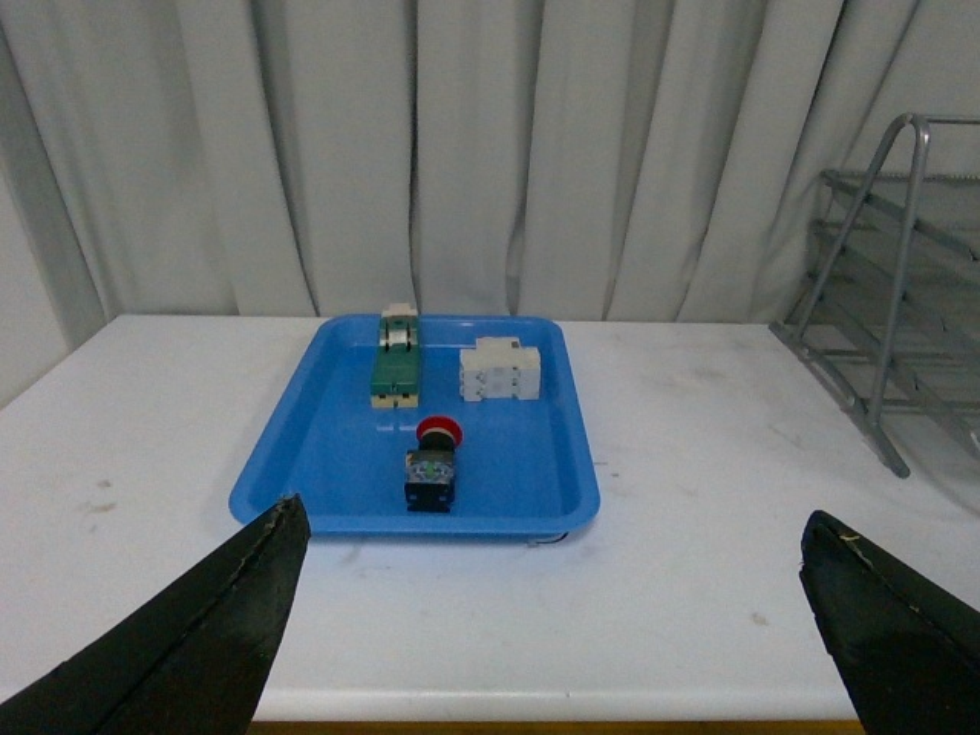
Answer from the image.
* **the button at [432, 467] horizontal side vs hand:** left
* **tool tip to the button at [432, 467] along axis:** 29 cm
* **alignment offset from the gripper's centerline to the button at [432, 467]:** left: 5 cm; down: 22 cm
